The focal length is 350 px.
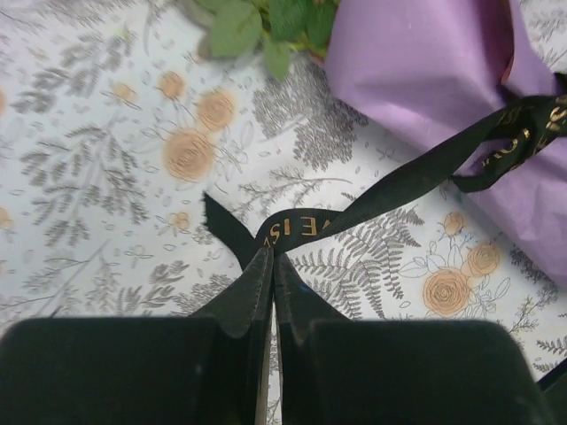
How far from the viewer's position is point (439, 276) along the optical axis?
0.933 ft

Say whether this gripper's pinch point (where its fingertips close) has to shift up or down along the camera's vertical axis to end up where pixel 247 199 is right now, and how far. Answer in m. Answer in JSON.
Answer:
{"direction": "up", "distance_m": 0.031}

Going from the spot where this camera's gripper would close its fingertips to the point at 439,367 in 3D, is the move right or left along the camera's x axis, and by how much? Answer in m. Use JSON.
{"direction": "right", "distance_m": 0.016}

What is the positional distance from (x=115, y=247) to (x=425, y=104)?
9.66 inches

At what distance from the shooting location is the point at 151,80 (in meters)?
0.268

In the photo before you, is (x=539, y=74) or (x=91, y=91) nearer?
(x=539, y=74)

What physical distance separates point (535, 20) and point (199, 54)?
0.879ft

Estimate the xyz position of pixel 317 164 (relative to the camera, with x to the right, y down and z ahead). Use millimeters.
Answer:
(32, -41, 275)

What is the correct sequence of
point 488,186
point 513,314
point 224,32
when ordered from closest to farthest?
1. point 488,186
2. point 224,32
3. point 513,314

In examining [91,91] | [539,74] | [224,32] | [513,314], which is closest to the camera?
[539,74]

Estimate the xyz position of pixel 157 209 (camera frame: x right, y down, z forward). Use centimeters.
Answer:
(-9.4, -0.5, 27.3)

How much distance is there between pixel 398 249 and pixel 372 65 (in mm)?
145

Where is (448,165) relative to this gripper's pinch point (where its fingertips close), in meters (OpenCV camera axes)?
(0.080, -0.041, 0.008)

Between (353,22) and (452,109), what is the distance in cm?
7.7

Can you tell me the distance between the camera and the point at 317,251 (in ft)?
0.917

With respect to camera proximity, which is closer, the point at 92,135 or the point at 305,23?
the point at 305,23

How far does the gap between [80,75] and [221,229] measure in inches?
6.37

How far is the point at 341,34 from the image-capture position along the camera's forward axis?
0.676 ft

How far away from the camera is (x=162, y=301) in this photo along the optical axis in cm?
27.7

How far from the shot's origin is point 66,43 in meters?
0.264

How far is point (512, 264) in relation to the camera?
0.286 m

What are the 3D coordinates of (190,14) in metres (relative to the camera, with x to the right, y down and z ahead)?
(-0.067, -0.155, 0.266)

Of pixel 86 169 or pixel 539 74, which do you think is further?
pixel 86 169

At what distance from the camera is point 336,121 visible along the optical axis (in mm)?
274

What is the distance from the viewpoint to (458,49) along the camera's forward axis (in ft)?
0.606

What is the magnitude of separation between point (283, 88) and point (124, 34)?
12.9 centimetres

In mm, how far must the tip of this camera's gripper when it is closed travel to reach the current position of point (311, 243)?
133
